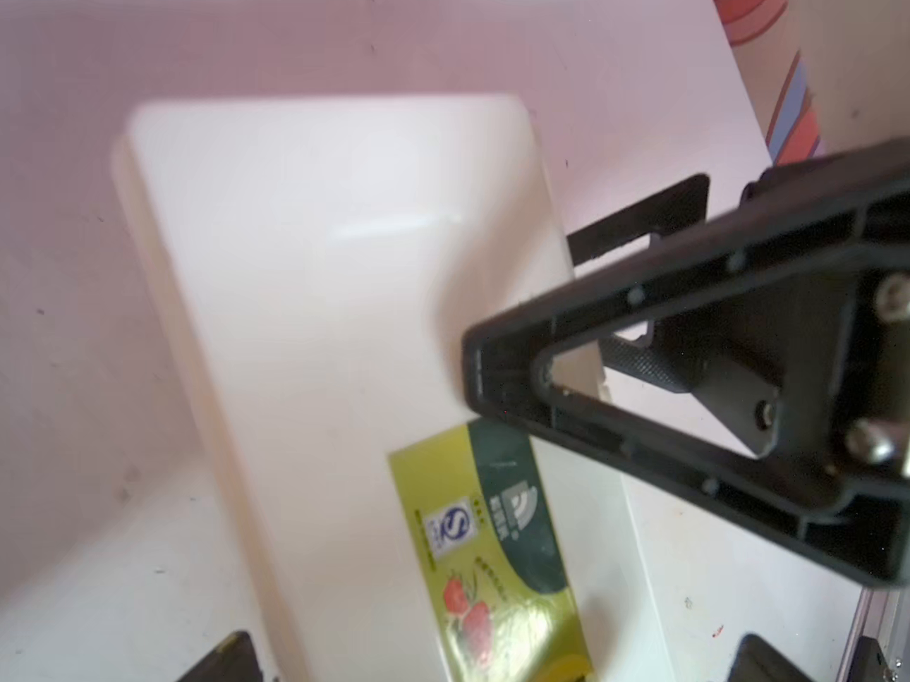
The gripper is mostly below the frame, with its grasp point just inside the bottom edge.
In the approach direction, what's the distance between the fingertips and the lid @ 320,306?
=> 1.6 centimeters
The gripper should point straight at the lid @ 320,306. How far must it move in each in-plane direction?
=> Left: 2.8 centimeters, up: 6.4 centimeters
